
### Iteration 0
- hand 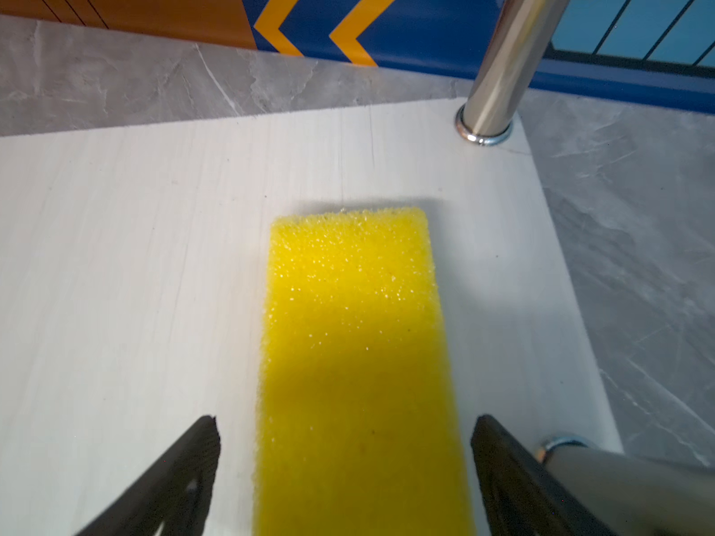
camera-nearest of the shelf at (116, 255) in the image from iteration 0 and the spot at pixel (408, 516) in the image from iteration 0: the spot at pixel (408, 516) in the image from iteration 0
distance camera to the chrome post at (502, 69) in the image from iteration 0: 13 cm

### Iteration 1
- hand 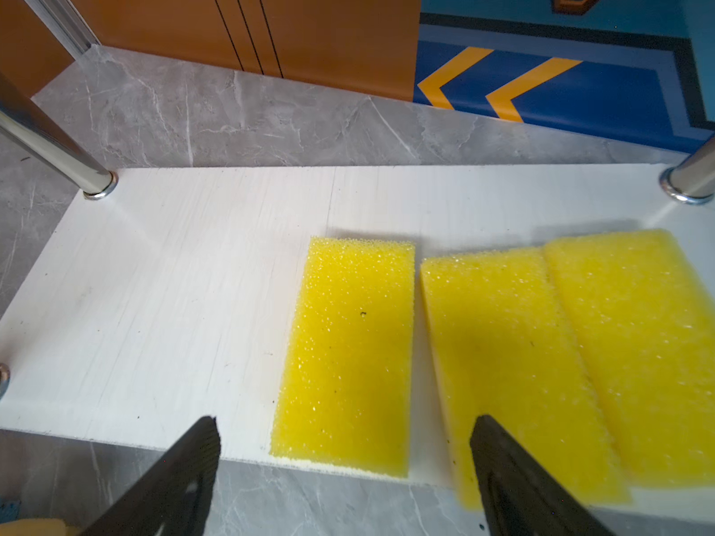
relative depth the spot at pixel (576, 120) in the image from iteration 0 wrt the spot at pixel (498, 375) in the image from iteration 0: 12 cm
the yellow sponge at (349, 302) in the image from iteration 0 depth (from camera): 11 cm
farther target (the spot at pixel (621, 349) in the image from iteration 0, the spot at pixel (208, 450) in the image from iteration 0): the spot at pixel (621, 349) in the image from iteration 0
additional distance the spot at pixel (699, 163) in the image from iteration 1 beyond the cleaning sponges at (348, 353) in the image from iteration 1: 3 cm
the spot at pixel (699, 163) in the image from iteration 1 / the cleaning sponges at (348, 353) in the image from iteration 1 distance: 25 cm
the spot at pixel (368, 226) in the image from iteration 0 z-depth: 13 cm
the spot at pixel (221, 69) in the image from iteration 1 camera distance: 43 cm
